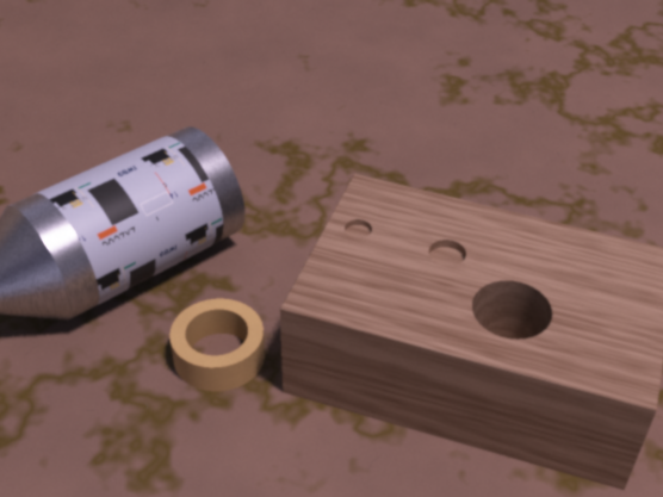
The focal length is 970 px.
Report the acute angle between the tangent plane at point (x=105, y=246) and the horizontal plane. 58 deg
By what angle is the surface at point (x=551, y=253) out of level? 0 deg
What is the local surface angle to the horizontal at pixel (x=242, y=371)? 90 deg
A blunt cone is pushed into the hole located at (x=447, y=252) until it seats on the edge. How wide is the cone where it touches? 1.9 centimetres
